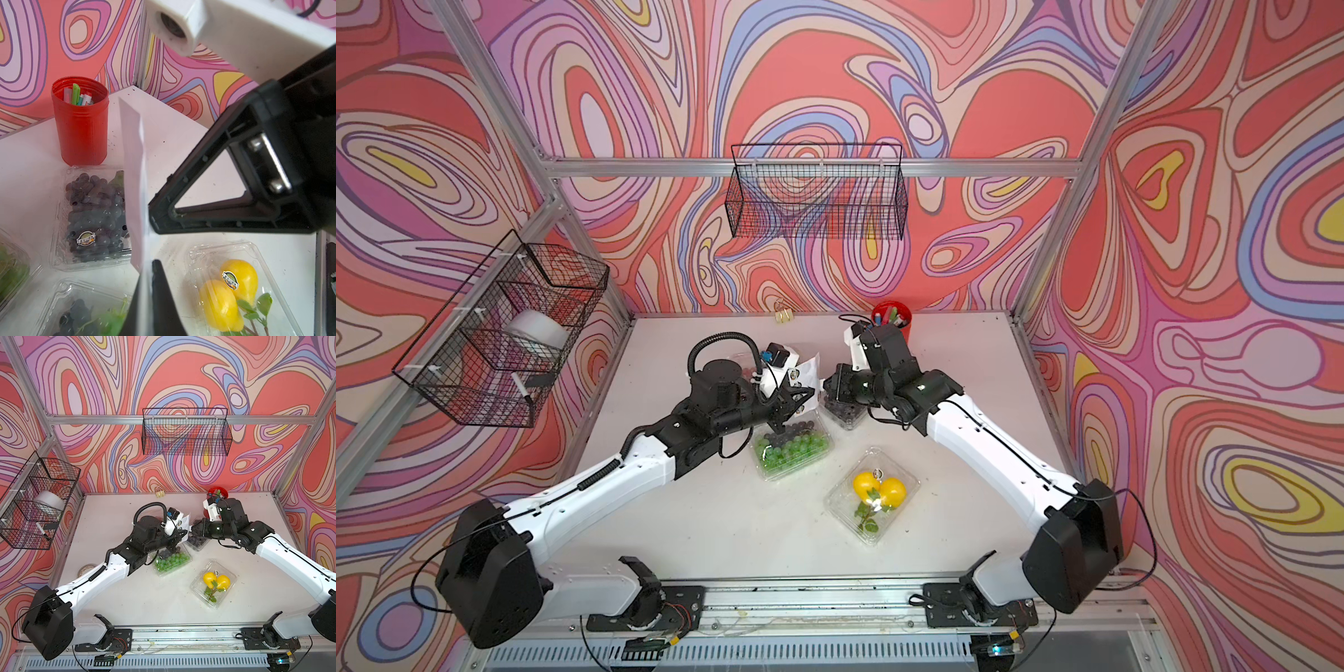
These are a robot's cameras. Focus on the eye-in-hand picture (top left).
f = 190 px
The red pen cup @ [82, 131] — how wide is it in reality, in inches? roughly 4.0in
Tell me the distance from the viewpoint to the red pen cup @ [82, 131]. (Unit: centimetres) roughly 37.3cm
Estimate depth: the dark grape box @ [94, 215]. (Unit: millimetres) roughly 296mm
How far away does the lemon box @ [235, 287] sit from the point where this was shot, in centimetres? roughly 27.2cm
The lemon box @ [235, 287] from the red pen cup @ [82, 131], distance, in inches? roughly 14.2in
